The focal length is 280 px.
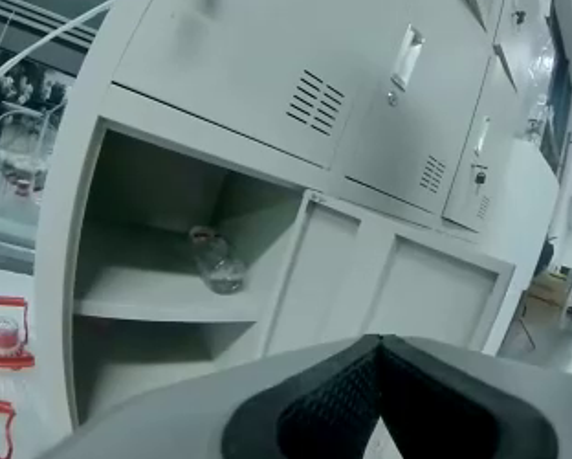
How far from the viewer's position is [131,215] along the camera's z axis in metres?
0.619

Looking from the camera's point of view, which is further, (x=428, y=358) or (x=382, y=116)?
(x=382, y=116)

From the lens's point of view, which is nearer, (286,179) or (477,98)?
(286,179)

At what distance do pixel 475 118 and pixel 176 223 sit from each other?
2.417 feet

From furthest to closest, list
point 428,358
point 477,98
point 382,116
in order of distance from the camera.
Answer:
point 477,98
point 382,116
point 428,358

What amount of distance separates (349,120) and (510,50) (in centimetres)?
59.5

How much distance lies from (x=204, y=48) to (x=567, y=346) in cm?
433.6

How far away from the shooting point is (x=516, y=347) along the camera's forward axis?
2257 millimetres

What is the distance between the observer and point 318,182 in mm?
357

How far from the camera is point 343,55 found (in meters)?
0.311

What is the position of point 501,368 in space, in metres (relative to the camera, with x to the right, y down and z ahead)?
(0.066, 0.049, 0.068)

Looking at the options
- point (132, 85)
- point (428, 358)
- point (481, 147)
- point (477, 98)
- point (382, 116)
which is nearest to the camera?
point (428, 358)

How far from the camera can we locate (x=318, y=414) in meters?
0.075

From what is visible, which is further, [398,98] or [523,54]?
[523,54]

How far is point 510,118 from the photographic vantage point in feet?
1.897

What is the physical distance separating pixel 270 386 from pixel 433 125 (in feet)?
1.635

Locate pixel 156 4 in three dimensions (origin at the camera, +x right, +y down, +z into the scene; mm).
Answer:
(-134, -197, 213)

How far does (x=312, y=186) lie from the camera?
355mm

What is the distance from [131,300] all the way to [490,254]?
88.0cm

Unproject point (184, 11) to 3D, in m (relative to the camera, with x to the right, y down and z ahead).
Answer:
(-0.110, -0.199, 0.225)

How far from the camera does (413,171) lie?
43.8 centimetres

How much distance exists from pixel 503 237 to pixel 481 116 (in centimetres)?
40.9

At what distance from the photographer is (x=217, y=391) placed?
0.080m
